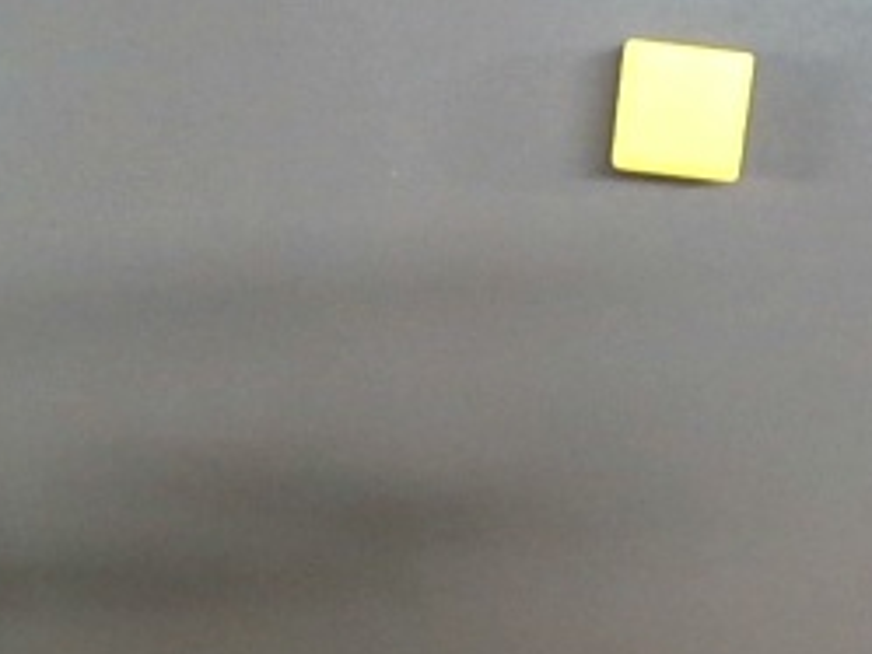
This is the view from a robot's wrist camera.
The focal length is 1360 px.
**Question:** From this photo, how wide is the block at (x=688, y=106)? I need it in millimetres. Roughly is fine. Tell me briefly.
**Answer:** Probably around 53mm.

**Question:** how far away is the block at (x=688, y=106) from the camera in this shot
I need it in millimetres. Roughly is fine. Tell me briefly.
**Answer:** About 528mm.

